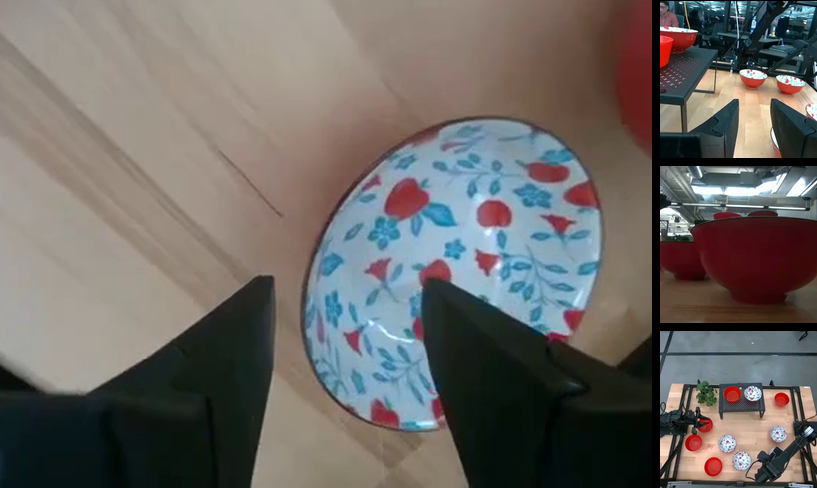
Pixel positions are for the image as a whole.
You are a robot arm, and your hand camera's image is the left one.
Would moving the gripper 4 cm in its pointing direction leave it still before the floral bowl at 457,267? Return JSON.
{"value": true}
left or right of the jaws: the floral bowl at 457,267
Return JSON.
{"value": "right"}
